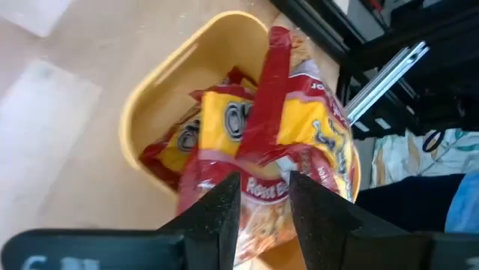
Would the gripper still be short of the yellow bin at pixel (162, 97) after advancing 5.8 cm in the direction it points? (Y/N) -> Y.
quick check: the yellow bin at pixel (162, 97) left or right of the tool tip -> Left.
